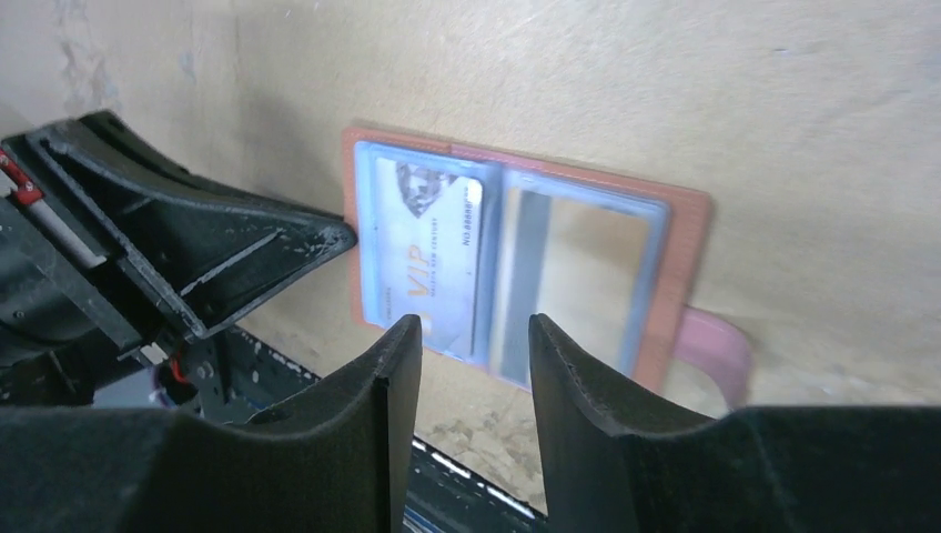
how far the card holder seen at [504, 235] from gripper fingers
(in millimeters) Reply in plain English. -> 60 mm from the fingertips.
